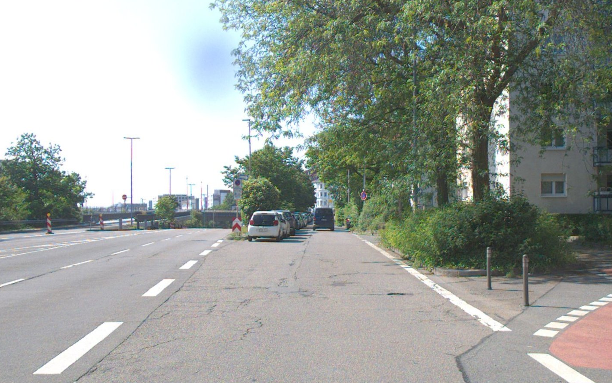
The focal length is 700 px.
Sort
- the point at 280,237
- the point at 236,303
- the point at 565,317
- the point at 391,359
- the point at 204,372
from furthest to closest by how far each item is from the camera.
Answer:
the point at 280,237 > the point at 236,303 > the point at 565,317 > the point at 391,359 > the point at 204,372

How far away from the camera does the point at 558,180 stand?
42371 millimetres

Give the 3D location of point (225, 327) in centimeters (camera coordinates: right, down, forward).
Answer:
(-103, 166, 900)

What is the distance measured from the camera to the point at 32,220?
75454 millimetres

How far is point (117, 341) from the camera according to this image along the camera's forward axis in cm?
801

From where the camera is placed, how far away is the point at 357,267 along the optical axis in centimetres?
1879

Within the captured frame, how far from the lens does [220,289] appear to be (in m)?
13.5

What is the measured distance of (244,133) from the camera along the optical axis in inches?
885

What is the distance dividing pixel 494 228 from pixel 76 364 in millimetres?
12964

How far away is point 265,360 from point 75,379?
5.92 ft

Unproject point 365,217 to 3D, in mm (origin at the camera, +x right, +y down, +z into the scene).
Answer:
(4477, 1868, 51948)

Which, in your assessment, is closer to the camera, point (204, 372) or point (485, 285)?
point (204, 372)

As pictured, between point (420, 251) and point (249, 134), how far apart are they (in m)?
7.49

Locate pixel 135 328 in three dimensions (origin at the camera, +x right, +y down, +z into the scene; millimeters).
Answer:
(-2156, 1652, 8921)

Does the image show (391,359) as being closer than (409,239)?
Yes

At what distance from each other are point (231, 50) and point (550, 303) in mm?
13024

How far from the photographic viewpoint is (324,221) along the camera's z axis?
60.3 meters

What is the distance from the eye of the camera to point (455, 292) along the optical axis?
513 inches

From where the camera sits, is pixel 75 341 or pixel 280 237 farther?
pixel 280 237

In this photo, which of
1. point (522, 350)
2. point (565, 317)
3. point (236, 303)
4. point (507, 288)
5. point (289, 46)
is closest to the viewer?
point (522, 350)

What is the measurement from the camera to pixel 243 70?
77.6 ft

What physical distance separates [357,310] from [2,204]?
5968 cm

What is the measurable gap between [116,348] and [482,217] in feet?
40.0
